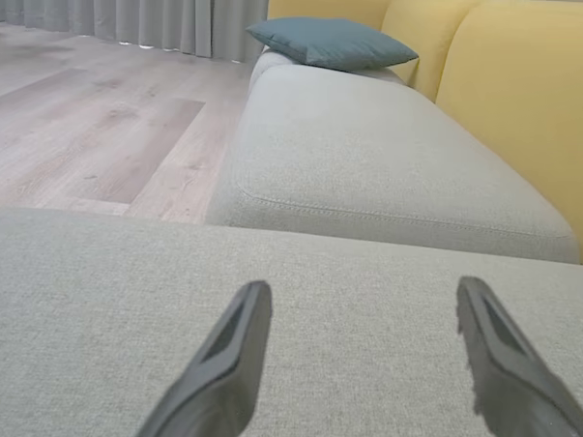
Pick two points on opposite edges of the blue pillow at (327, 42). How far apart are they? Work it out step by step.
True size: about 66.4 cm
Opposite edges: (246, 29), (417, 57)
Apparent size = sqrt((417 - 246)^2 + (57 - 29)^2) = 173 px
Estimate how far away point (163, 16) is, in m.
3.32
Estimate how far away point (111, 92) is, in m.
2.13
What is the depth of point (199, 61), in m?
3.27
